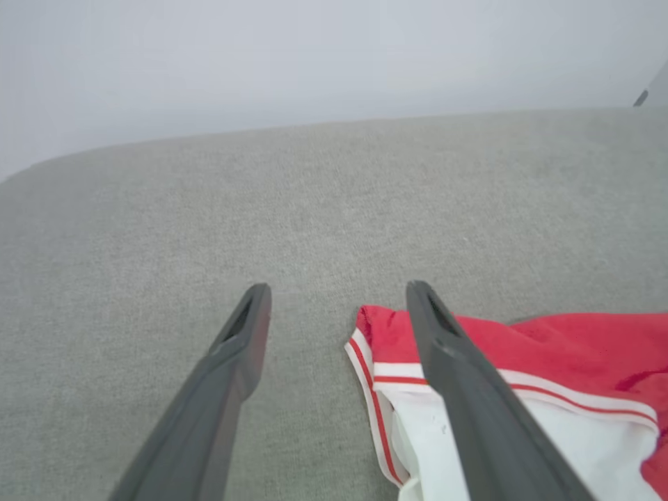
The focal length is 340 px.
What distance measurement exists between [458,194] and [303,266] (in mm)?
147

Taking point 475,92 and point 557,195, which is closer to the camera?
point 557,195

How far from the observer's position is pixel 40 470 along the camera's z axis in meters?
0.19

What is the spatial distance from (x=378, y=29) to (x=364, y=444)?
0.47 m

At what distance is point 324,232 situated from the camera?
27.2 cm

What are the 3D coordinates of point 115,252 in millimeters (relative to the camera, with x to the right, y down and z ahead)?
(-172, 1, 266)

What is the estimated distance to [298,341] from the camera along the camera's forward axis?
22.6cm

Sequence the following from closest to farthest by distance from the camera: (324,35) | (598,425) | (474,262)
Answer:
(598,425) → (474,262) → (324,35)

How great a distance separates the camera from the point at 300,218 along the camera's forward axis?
0.28 m

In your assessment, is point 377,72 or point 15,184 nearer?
point 15,184

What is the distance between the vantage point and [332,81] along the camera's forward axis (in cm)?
47.4

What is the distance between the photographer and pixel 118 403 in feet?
0.68

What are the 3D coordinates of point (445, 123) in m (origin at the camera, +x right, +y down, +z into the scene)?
(0.114, -0.132, 0.343)

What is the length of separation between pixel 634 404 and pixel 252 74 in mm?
504

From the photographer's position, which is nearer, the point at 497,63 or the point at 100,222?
the point at 100,222

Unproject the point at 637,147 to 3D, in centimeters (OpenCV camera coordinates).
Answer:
(30.9, -10.5, 32.7)

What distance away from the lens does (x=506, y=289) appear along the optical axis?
24.3cm

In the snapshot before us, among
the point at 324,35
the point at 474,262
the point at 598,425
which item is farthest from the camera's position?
the point at 324,35

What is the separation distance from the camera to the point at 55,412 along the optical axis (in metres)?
0.20

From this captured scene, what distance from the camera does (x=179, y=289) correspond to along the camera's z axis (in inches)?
9.74

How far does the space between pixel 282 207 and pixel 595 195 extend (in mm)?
272

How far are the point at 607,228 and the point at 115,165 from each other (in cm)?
44.0

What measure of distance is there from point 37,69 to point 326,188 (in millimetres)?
383
